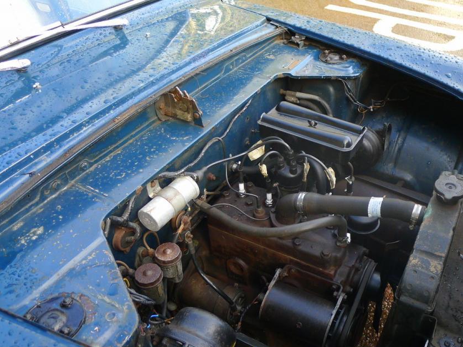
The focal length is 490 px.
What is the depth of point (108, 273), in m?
0.77
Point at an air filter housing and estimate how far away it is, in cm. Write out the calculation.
Pixel: (313, 131)
Edge pixels: (261, 115), (358, 146)
Span in the image = sqrt((358 - 261)^2 + (146 - 115)^2) = 102 px
Actual span: about 23.0 cm
Depth = focal length * actual span / span in the image = 490 * 23.0 / 102 = 110.5 cm
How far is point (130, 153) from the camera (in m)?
0.96
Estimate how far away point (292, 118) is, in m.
1.16
